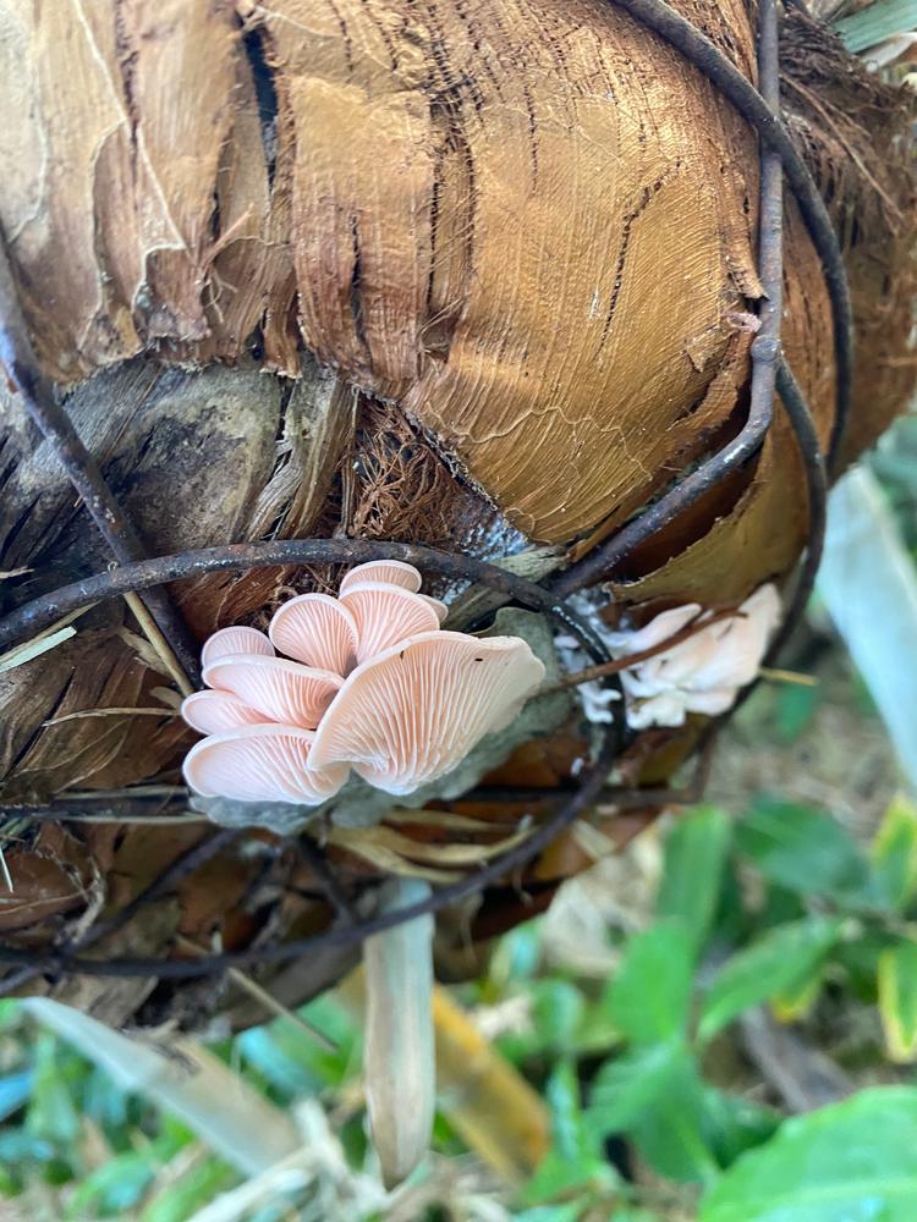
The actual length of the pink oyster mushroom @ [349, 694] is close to 3.6 inches.
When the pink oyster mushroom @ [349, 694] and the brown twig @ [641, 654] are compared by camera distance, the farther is the brown twig.
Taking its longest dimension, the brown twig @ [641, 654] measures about 2.6 inches.
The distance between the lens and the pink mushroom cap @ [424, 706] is 12.3 inches.
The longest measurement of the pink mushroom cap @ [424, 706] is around 2.6 inches.
